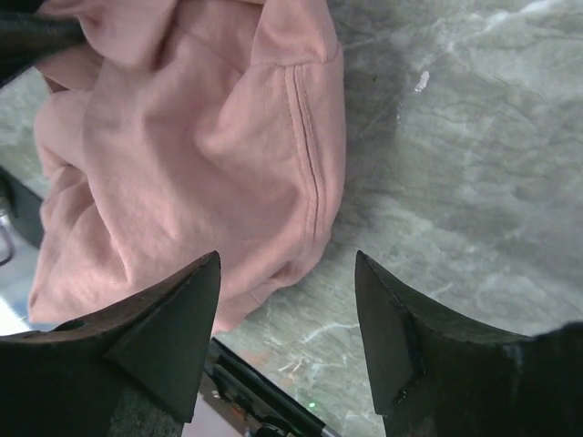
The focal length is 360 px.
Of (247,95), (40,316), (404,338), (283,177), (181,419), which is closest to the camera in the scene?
(404,338)

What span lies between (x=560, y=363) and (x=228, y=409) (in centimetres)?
40.6

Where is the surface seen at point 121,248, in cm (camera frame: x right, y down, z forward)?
(-8.1, 1.5, 16.4)

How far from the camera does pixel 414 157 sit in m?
0.164

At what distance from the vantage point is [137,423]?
0.077 metres

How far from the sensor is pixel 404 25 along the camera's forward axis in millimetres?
143

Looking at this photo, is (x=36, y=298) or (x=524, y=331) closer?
(x=524, y=331)

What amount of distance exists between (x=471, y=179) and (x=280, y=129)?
8.5 cm

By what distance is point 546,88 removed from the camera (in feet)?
0.415

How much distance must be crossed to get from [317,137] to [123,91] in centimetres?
9.3

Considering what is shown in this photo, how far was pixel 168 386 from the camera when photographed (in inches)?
3.62

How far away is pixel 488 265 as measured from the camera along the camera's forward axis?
0.542ft

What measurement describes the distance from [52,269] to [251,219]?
13.1 centimetres

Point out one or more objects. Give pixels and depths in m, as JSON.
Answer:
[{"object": "t-shirt", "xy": [182, 137], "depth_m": 0.156}]

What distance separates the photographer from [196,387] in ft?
0.375

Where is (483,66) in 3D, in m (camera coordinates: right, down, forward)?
(0.070, -0.057, 0.134)

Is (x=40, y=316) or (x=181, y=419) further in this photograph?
(x=40, y=316)

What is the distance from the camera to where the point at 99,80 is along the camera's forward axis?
0.170 m
